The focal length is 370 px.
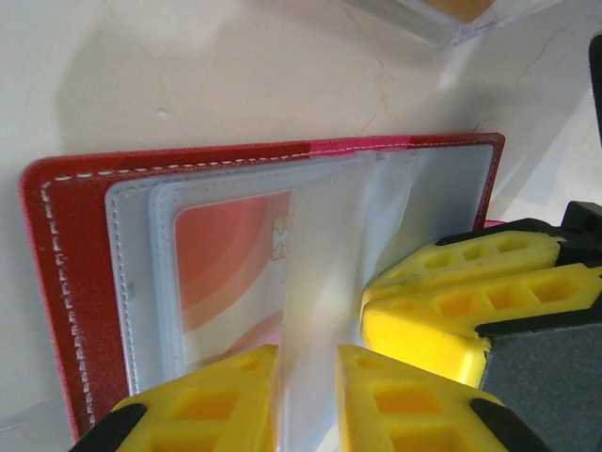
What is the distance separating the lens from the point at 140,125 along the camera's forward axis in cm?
6.9

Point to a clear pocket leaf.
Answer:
(329, 282)

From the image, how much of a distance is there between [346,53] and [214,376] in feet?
0.266

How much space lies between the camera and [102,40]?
0.061 m

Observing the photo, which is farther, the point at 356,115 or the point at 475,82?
the point at 475,82

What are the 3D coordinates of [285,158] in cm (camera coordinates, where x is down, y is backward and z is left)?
(-1.6, -9.1, 0.4)

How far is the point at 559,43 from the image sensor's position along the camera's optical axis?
0.162m

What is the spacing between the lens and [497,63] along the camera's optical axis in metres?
0.136

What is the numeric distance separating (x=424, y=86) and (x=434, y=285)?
0.063 m

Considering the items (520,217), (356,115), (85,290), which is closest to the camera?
(85,290)

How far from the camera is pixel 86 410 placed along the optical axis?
78mm

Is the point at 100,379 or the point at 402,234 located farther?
the point at 402,234

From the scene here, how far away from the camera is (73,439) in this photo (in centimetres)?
8.2

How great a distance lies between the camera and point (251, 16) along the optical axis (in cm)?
7.5

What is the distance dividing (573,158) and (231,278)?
234 mm

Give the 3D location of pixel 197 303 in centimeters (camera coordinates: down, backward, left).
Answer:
(1.8, -8.6, 2.4)

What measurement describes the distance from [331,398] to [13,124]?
4.98 inches

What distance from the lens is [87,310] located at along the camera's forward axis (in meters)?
0.072

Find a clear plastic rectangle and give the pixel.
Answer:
(423, 19)
